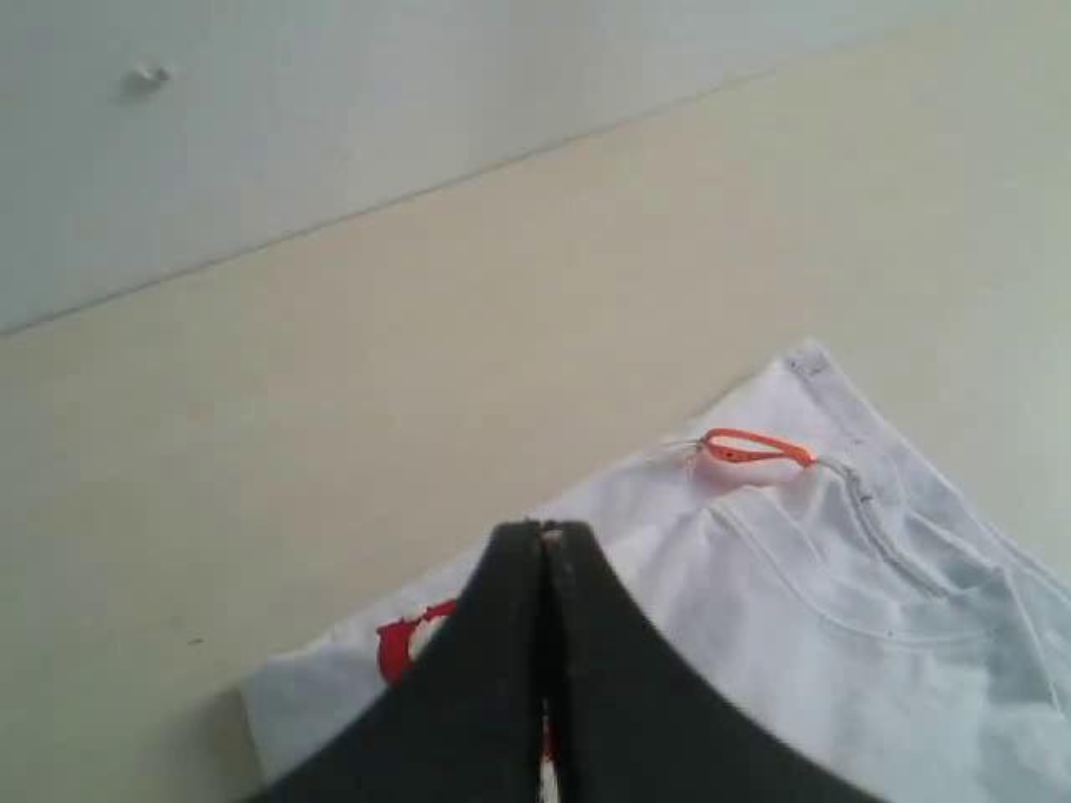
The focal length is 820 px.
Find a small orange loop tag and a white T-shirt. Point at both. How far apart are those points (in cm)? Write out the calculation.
Small orange loop tag: pixel (778, 450), depth ≈ 41.9 cm
White T-shirt: pixel (839, 593), depth ≈ 37.6 cm
Difference in the image plane ≈ 6.1 cm
Depth difference = 41.9 - 37.6 = 4.3 cm
Total distance = sqrt(difference in the image plane^2 + depth difference^2) = sqrt(6.1^2 + 4.3^2) = 7.5 cm
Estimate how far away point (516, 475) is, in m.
0.415
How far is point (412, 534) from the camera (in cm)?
39.7
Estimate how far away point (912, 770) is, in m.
0.335
